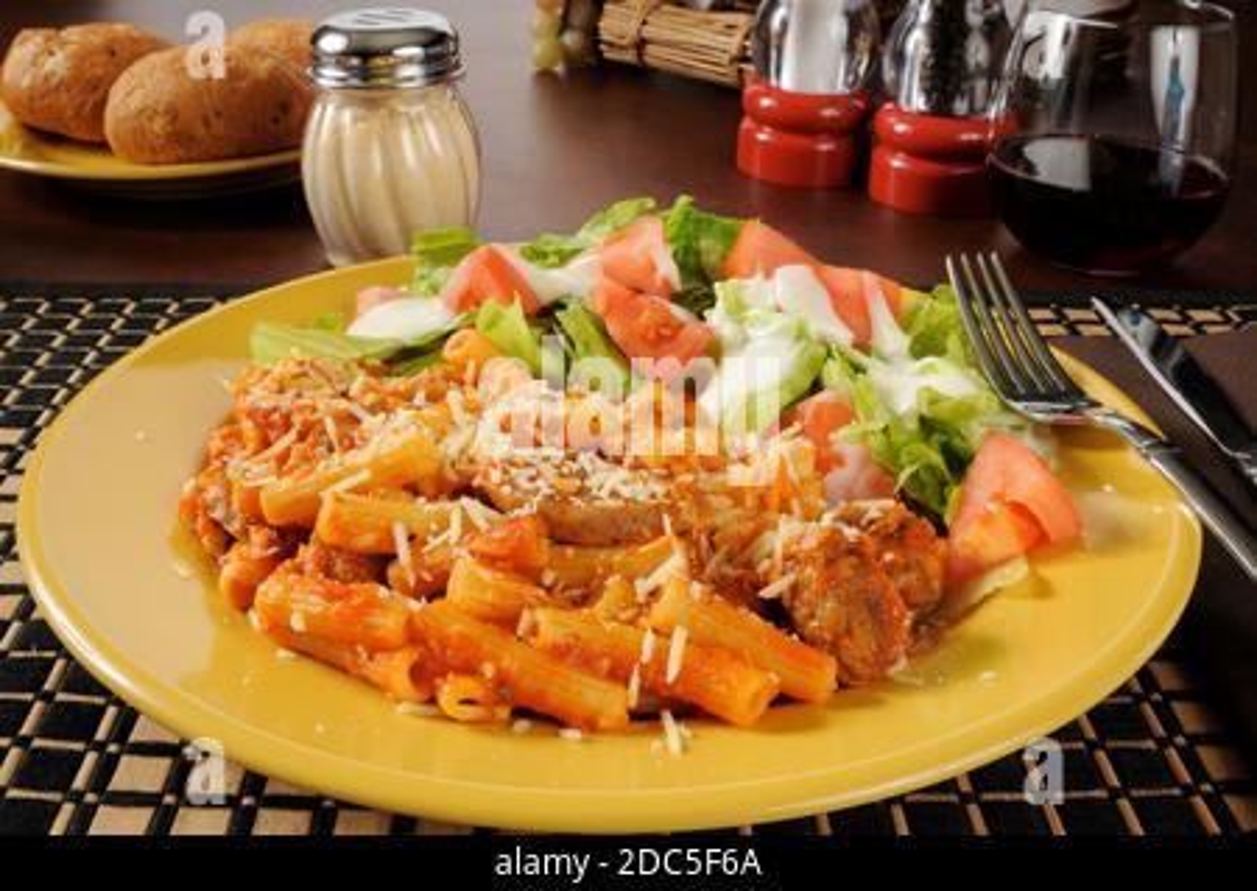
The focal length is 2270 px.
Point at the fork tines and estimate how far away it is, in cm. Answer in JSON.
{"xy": [1006, 336], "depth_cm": 64.4}
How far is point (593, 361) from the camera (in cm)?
64.7
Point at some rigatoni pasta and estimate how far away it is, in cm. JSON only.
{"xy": [501, 571], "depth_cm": 52.9}
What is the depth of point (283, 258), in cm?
81.6
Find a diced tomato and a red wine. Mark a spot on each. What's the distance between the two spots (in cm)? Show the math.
Diced tomato: pixel (1009, 506), depth ~ 55.9 cm
Red wine: pixel (1104, 199), depth ~ 78.9 cm
Offset across the image ~ 12.4 cm
Depth offset = 78.9 - 55.9 = 23.0 cm
Distance = sqrt(offset across the image**2 + depth offset**2) = sqrt(12.4**2 + 23.0**2) = 26.1 cm
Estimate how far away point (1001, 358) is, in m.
0.629
